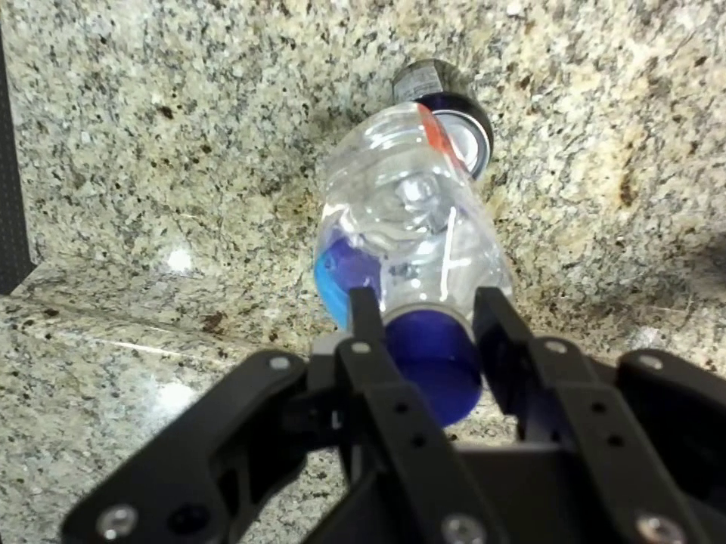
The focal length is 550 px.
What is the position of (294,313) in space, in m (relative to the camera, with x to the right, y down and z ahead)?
(-0.064, 0.038, 0.510)

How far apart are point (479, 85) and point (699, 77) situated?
15.7 centimetres

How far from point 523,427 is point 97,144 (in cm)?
43.8

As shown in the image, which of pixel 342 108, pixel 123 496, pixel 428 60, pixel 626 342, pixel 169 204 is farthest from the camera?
pixel 626 342

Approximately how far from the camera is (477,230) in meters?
0.193

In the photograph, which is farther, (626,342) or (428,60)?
(626,342)

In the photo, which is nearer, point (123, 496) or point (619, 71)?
point (123, 496)

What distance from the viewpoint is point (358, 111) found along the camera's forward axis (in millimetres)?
436

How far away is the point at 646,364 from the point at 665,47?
0.371m

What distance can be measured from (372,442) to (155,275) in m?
0.465

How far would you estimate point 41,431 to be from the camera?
0.472 meters

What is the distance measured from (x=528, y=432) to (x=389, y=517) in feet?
0.198

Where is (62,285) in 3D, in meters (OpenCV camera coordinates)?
(-0.265, 0.012, 0.474)

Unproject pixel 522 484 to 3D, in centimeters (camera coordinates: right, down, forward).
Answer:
(2.5, 3.4, 9.0)

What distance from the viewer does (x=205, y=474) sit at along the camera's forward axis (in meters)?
0.086

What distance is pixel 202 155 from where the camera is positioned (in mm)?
458

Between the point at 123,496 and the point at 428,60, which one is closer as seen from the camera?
the point at 123,496

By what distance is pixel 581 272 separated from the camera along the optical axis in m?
0.508

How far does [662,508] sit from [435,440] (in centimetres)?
3.2

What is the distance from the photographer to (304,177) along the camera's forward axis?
18.35 inches

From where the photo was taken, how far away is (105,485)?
0.083 metres

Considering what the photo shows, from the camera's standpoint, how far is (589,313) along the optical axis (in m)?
0.531

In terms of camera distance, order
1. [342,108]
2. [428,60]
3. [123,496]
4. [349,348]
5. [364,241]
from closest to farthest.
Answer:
[123,496] → [349,348] → [364,241] → [428,60] → [342,108]
